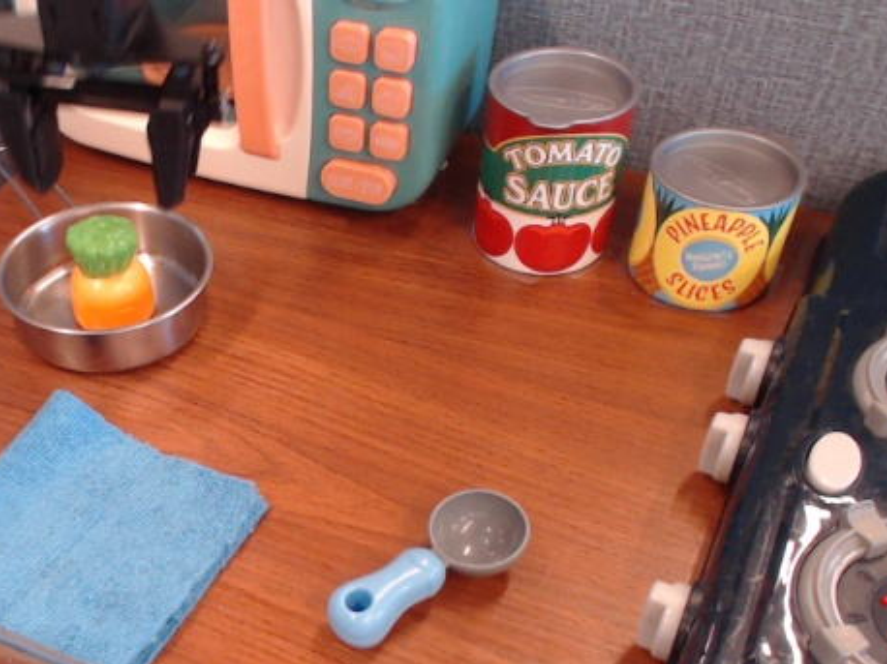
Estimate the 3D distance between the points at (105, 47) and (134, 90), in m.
0.024
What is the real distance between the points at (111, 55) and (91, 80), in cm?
2.6
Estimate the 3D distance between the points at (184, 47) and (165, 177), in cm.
5.1
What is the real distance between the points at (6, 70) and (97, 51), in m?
0.044
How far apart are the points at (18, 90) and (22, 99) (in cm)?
0.4
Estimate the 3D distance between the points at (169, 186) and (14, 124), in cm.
6.4
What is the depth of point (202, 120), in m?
0.449
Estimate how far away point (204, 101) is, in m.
0.442
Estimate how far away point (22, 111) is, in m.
0.452
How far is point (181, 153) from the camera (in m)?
0.451
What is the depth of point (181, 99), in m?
0.437
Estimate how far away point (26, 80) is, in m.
0.453
